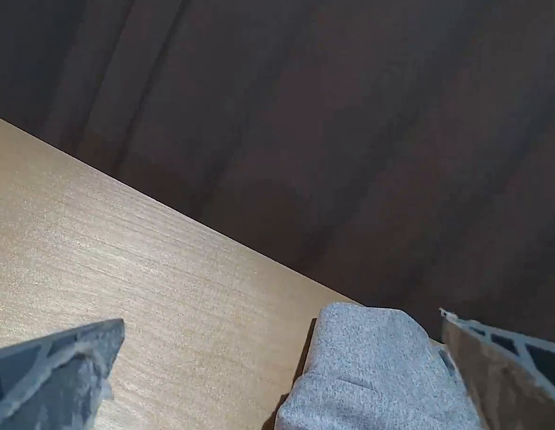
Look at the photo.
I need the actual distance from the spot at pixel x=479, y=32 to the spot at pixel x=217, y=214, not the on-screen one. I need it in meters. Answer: 0.609 m.
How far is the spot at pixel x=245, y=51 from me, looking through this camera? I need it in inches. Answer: 31.5 in.
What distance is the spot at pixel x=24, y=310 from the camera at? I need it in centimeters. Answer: 23.1 cm.
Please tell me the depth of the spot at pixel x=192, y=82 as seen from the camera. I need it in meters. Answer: 0.833 m.
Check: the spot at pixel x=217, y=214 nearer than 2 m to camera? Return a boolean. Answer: True
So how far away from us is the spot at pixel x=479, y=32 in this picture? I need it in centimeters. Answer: 75.2 cm.
